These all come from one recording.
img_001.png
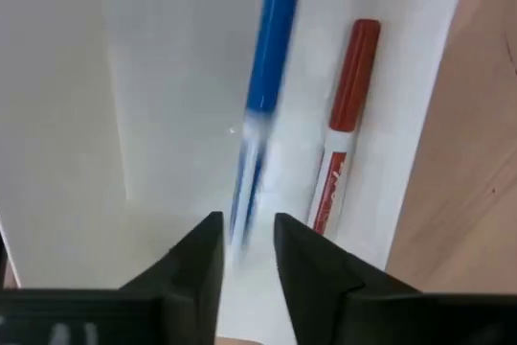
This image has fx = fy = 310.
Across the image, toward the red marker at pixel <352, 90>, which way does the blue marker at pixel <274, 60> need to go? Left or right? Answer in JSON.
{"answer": "right"}
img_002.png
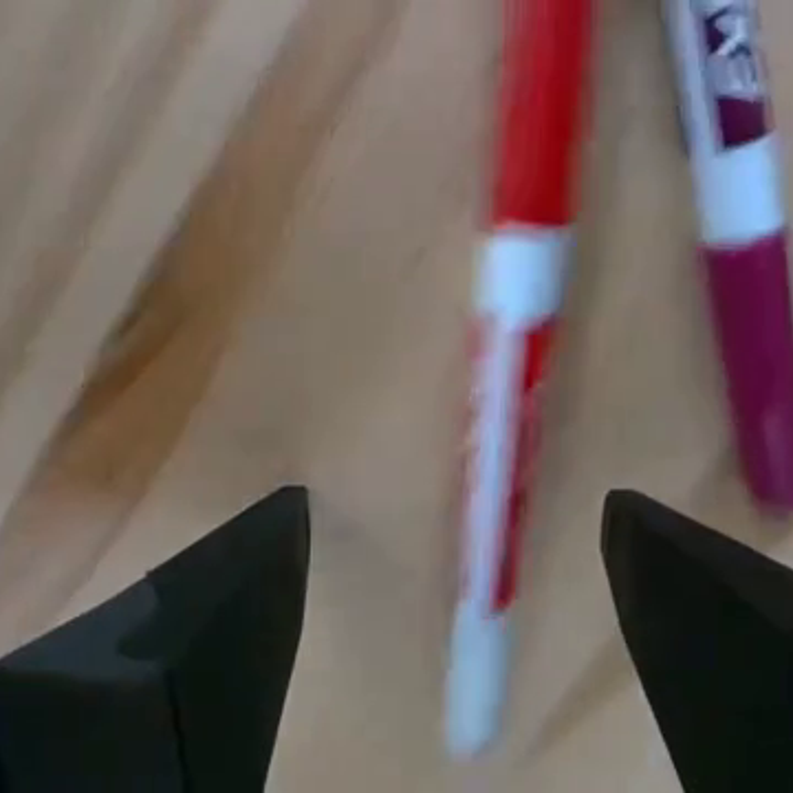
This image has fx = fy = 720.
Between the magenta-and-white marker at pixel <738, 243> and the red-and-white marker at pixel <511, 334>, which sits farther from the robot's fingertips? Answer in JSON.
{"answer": "magenta-and-white marker"}
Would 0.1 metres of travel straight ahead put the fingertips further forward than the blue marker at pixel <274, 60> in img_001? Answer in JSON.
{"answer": true}
